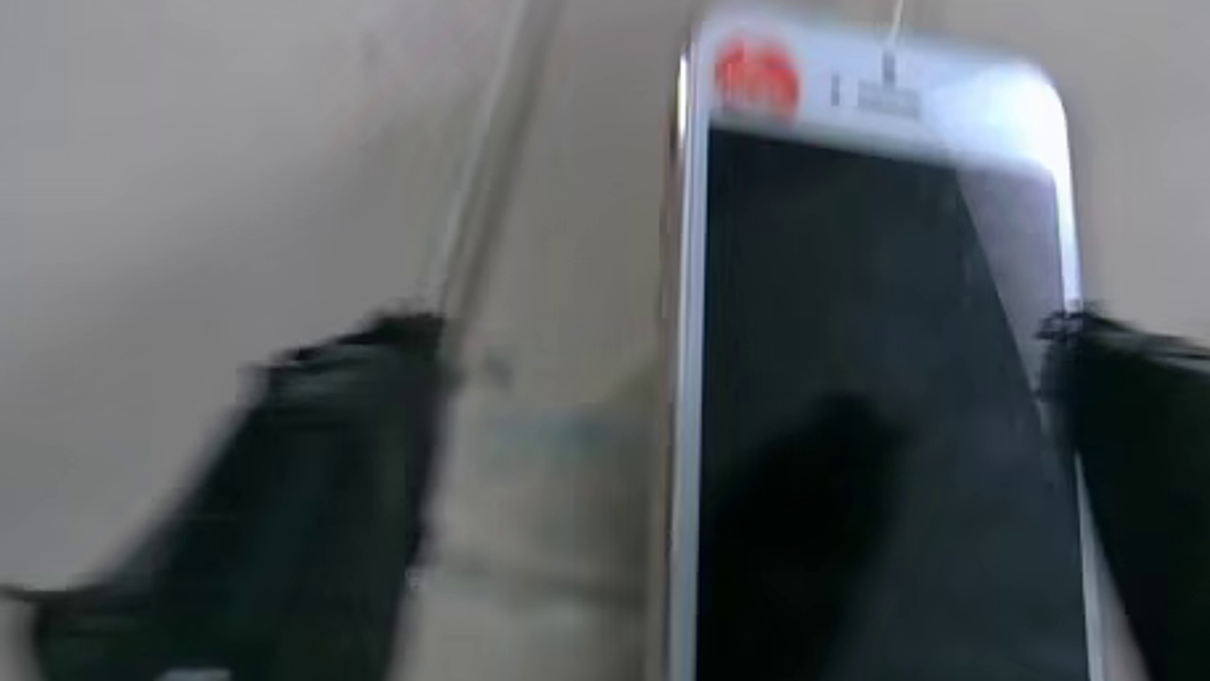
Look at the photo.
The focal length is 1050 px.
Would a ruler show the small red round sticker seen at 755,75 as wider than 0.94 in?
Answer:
nope
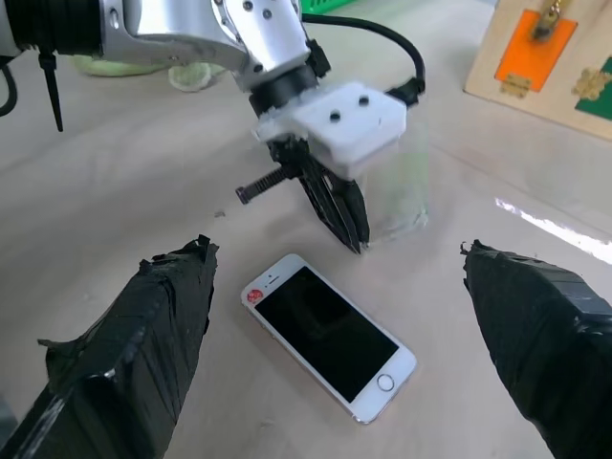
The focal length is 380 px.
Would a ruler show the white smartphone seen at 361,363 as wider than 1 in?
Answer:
yep
